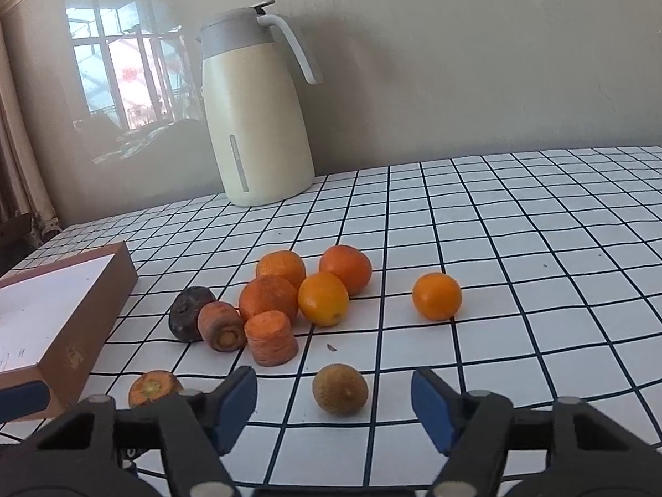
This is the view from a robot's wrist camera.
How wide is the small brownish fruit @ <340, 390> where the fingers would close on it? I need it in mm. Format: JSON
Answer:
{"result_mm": 28}
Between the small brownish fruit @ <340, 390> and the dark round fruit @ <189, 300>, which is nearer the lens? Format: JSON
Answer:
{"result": "small brownish fruit"}
